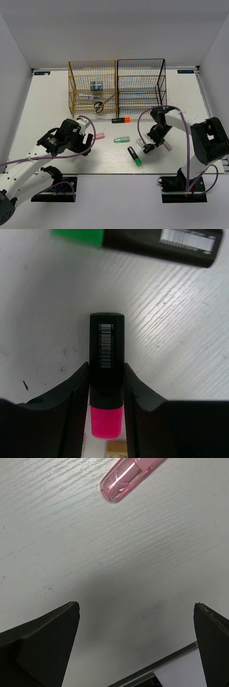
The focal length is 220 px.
the pink capsule at pixel [136, 470] approach-axis distance ahead of gripper ... 11 cm
